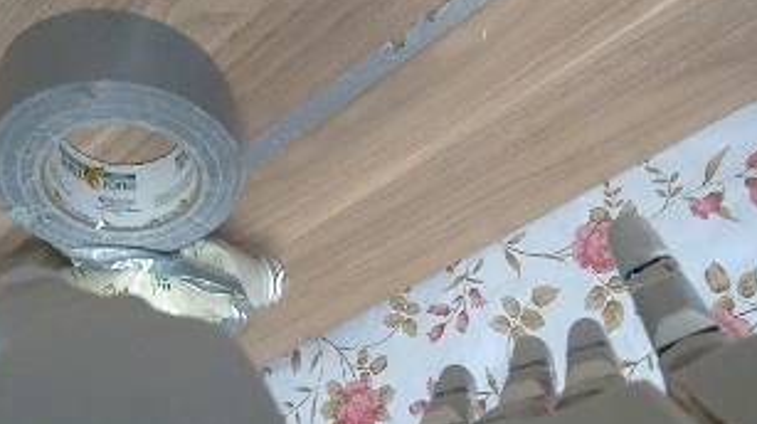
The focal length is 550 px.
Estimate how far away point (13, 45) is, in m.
0.275
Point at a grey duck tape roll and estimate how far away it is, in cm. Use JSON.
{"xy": [102, 70], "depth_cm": 26.7}
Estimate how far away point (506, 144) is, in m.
0.439
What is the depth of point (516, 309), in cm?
53.4
